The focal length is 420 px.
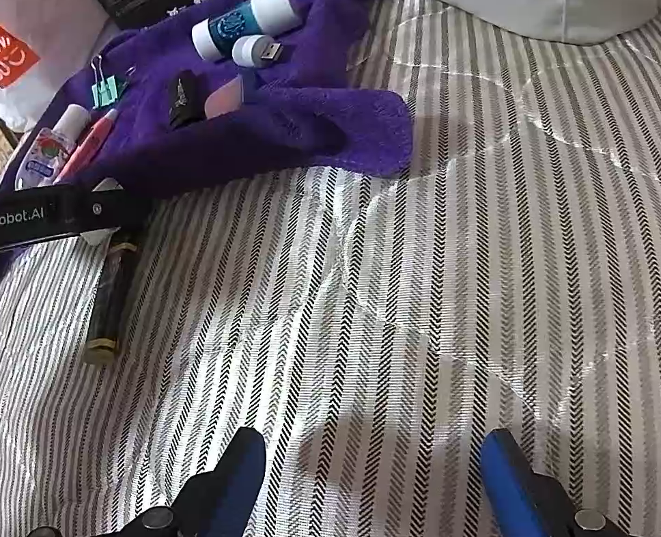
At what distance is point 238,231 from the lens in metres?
0.193

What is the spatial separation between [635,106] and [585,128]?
3.6 cm

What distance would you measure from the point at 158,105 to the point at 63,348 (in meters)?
0.188

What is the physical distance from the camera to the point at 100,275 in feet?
0.680

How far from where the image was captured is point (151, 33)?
1.091ft

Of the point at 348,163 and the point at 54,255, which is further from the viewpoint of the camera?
the point at 54,255

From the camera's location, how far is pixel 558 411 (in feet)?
0.356

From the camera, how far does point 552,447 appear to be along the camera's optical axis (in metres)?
0.104

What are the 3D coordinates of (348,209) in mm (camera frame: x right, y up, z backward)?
(7, 25, -175)

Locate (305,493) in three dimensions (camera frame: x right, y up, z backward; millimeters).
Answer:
(-10, -73, -124)

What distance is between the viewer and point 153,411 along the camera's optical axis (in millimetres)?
162

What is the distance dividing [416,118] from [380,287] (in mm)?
90

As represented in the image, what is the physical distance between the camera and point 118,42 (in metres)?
0.355

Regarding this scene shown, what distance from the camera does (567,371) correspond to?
0.113m

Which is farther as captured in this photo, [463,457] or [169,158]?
[169,158]

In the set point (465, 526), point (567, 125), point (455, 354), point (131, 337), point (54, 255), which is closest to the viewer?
point (465, 526)

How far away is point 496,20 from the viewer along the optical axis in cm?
20.7

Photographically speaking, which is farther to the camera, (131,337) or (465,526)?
(131,337)

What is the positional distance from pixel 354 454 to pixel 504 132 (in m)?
0.146

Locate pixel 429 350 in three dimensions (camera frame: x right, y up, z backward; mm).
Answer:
(32, -27, -133)

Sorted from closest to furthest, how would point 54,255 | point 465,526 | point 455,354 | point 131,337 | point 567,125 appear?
point 465,526 < point 455,354 < point 567,125 < point 131,337 < point 54,255

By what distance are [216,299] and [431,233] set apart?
94 mm

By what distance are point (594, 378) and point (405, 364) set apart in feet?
0.205
